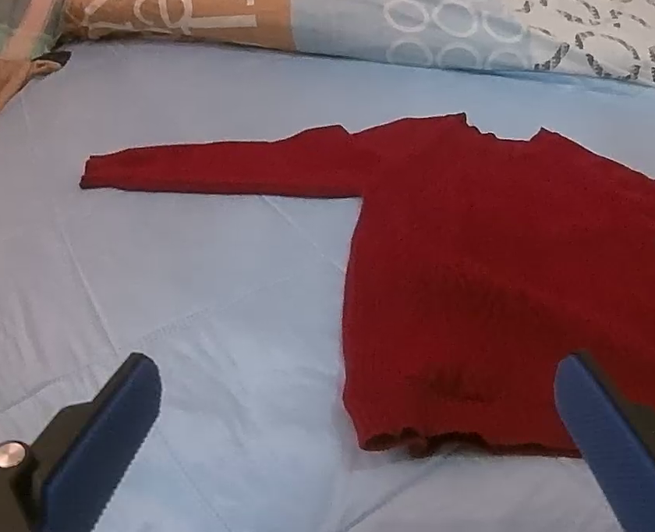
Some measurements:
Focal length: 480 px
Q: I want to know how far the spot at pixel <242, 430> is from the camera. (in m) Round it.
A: 0.38 m.
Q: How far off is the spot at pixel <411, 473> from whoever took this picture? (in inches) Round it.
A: 14 in.
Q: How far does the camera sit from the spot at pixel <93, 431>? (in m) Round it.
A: 0.08 m.
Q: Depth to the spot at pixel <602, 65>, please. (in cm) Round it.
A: 82 cm.
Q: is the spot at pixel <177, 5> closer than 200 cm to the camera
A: Yes.
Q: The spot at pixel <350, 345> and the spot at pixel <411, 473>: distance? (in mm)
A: 129 mm.
